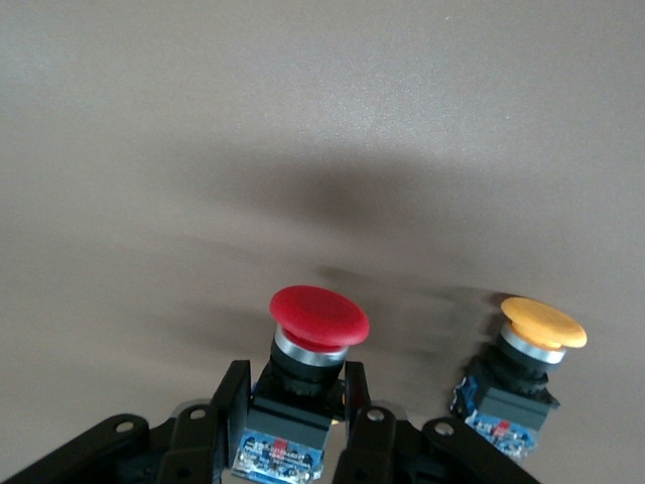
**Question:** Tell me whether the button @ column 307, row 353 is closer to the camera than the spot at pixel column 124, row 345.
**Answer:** yes

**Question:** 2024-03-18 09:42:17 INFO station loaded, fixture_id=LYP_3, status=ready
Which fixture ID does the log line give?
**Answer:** LYP_3

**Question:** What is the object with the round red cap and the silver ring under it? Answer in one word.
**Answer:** Button

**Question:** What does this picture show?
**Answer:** Two push buttons with mushroom-shaped caps, one red and one yellow, sit on a plain grey surface near the black fingers of a gripper.

